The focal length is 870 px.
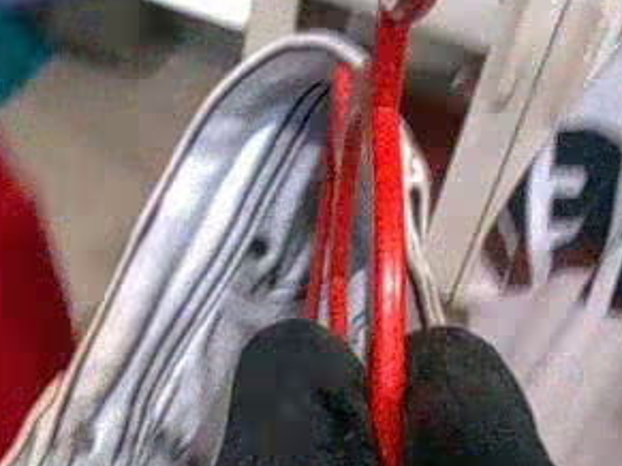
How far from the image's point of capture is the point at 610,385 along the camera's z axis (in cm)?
41.6

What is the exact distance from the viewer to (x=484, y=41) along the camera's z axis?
101.2cm

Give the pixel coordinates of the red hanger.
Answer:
[387,189]

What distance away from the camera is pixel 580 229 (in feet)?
1.451

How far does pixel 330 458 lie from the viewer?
0.068 meters

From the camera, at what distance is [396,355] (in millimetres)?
86

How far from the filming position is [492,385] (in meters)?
0.079

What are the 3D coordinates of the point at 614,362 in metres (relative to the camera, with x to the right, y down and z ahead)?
(0.145, 0.063, 0.414)

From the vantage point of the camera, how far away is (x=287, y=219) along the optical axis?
0.209 m

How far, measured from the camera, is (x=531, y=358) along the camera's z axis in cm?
45.7

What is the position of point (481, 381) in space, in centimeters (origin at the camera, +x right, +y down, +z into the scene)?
(1.6, 1.4, 7.9)
